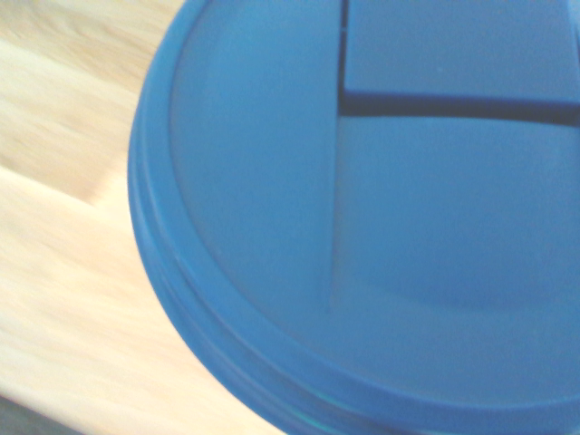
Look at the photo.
The range from the camera to point (65, 36) is 448 millimetres.
The depth at point (48, 33) is 448 millimetres.
